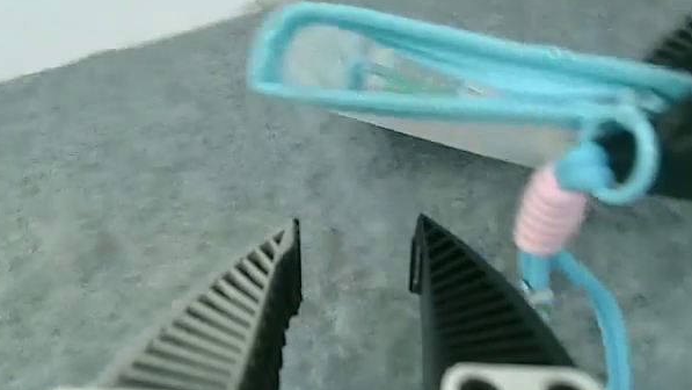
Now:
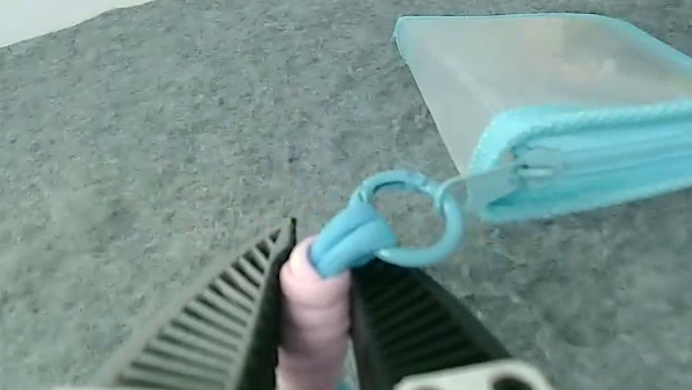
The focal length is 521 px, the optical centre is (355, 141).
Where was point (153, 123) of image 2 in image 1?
[138, 160]
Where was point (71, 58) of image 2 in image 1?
[59, 96]
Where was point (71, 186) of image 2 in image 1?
[58, 219]
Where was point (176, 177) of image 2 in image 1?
[159, 212]
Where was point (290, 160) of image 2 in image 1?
[266, 198]
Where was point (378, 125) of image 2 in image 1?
[347, 168]
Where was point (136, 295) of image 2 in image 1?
[119, 322]
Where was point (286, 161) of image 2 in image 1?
[262, 199]
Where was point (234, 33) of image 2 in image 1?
[218, 77]
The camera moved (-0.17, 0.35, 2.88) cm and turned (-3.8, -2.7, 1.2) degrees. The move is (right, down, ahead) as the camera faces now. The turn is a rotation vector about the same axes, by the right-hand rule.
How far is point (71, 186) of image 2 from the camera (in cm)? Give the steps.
In image 1: (58, 219)
Lens distortion: small
With the camera's turn undone = (58, 219) rotated by (3.8, 2.7, -1.2) degrees = (93, 188)
Shift in x = 93 − 71 = 22 px
Pixels from centre = 93 − 355 = -262 px
Depth = (focal length × move right − pixels from centre × move ahead) ÷ shift = (521 × (-0.17) − (-262) × 2.88) ÷ 22 = (-88.57 − (-754.56)) ÷ 22 = 665.99 ÷ 22 = 30.3 cm
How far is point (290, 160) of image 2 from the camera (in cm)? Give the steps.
In image 1: (266, 198)
Lens distortion: small
With the camera's turn undone = (266, 198) rotated by (3.8, 2.7, -1.2) degrees = (292, 165)
Shift in y = 165 − 160 = 5 px, too small to triangulate
Depth ≈ 28.0 cm
